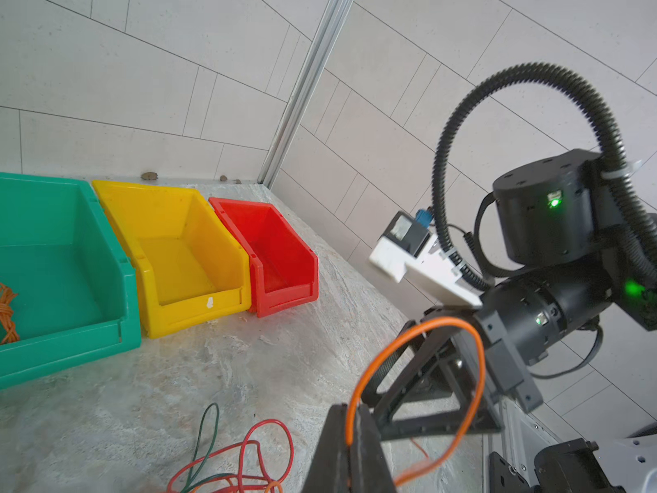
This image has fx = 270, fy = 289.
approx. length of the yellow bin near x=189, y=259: 0.178 metres.
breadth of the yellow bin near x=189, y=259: 0.117 metres.
